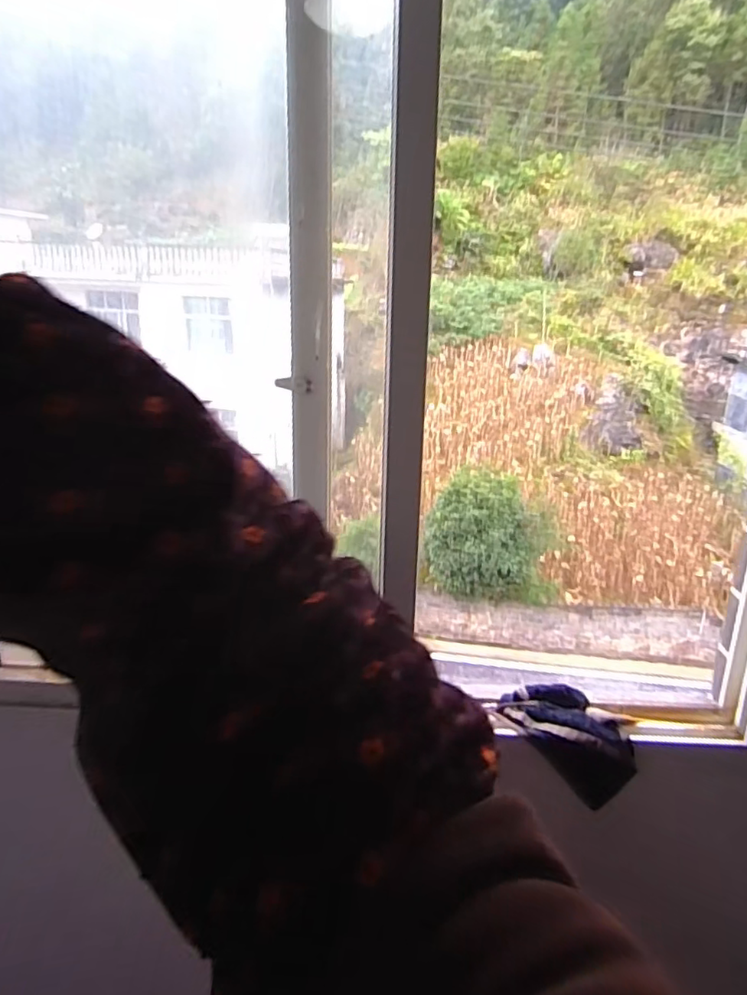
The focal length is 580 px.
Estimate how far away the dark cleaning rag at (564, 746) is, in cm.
83.8
